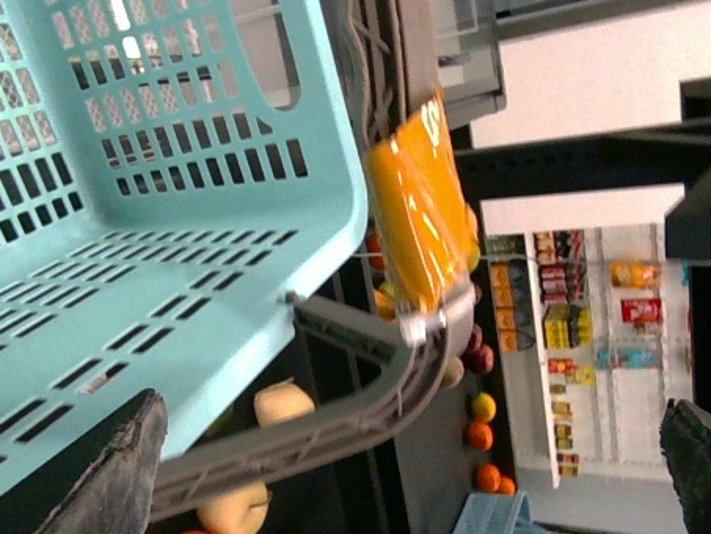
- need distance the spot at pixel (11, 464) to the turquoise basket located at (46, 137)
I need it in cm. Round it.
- about 27 cm
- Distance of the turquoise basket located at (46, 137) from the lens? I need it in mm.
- about 402 mm
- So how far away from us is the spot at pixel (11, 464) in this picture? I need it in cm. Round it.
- about 20 cm
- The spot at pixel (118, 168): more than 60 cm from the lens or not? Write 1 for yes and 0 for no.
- 0
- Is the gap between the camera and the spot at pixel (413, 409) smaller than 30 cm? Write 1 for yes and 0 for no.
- 1
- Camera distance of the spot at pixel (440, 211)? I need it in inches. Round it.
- about 6 in
